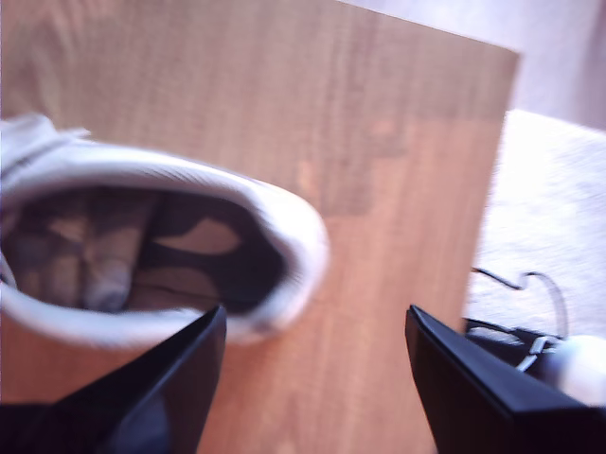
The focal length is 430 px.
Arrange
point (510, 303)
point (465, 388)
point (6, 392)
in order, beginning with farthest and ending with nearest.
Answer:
point (510, 303) → point (6, 392) → point (465, 388)

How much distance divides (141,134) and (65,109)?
4.7 centimetres

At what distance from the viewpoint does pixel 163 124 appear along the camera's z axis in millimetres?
260

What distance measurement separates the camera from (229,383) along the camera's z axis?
10.20 inches

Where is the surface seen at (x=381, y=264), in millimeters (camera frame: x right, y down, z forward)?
(45, 23, 265)

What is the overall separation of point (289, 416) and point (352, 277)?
0.302ft

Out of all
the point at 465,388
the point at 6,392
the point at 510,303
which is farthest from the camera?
the point at 510,303

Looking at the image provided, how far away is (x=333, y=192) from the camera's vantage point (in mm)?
264

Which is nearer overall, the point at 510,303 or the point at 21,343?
the point at 21,343

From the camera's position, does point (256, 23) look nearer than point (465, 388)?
No

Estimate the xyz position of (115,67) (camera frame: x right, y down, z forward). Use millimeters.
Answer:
(-115, -96, 259)

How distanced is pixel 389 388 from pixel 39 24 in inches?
12.01

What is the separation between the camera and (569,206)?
1.214m

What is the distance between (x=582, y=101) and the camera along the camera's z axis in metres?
1.302

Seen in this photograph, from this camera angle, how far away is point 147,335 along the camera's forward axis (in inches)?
7.78

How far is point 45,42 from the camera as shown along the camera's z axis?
258mm

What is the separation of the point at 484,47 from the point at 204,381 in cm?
26.0

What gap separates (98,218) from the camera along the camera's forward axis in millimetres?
237

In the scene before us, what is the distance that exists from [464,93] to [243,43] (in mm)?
139

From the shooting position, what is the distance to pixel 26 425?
0.054m

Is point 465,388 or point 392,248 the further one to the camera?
point 392,248

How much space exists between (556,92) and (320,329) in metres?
1.356

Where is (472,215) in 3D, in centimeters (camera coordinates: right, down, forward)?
(10.1, -0.7, 26.8)
